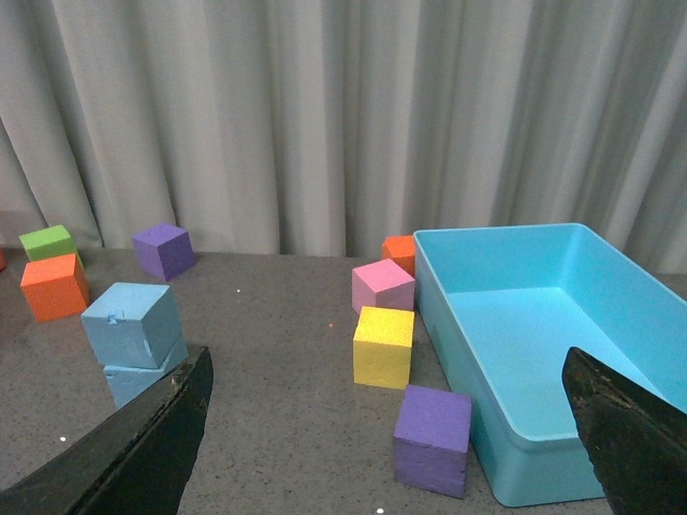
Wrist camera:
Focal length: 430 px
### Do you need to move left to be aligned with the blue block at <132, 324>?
yes

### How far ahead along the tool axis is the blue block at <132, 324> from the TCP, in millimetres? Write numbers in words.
two hundred nineteen millimetres

